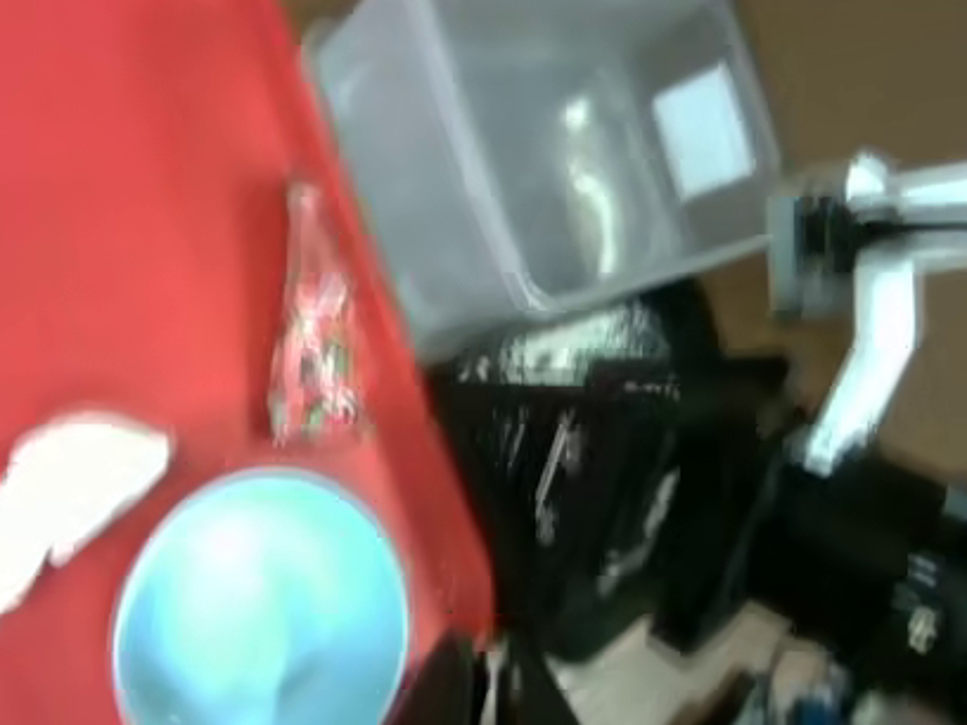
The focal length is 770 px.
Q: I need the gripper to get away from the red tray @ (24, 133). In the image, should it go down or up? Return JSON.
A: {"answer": "down"}
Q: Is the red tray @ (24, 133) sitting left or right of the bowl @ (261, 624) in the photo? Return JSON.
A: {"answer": "left"}
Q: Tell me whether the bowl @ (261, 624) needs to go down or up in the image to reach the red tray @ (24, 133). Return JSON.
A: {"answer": "up"}
